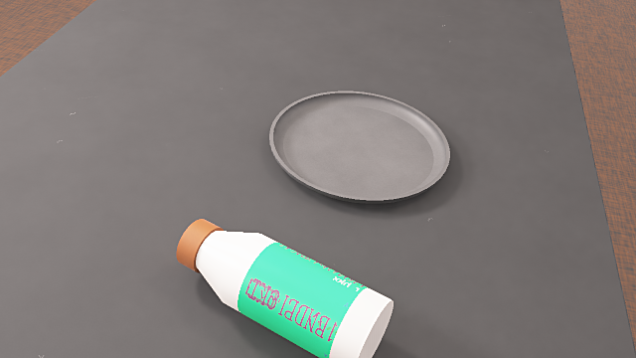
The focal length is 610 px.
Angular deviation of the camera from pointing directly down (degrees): 50 degrees
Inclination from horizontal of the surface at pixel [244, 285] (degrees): 56 degrees
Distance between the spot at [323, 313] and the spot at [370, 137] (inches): 8.6 in
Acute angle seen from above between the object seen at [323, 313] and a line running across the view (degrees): 31 degrees
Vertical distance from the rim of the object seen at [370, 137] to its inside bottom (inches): 0.3 in
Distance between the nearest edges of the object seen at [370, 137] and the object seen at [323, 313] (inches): 3.0 in
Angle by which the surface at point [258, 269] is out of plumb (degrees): 63 degrees
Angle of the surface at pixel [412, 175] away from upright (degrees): 90 degrees
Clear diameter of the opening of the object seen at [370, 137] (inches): 5.4 in
